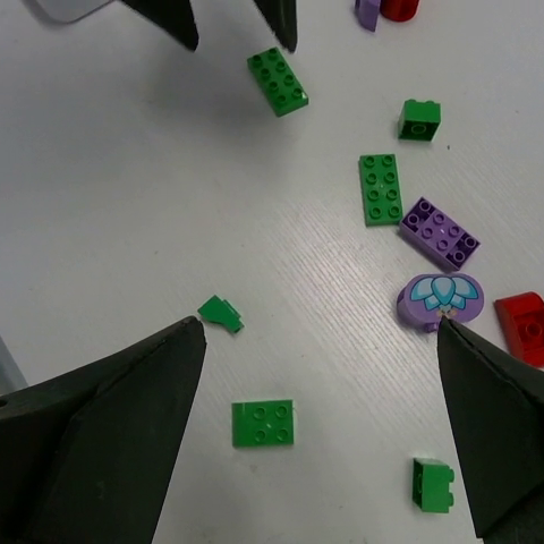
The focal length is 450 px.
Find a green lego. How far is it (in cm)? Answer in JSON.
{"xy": [282, 90], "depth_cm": 40.5}
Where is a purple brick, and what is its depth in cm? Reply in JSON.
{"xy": [427, 229], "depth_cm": 36.9}
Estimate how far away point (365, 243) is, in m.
0.38
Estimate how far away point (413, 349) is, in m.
0.36
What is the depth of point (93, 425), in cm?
8.3
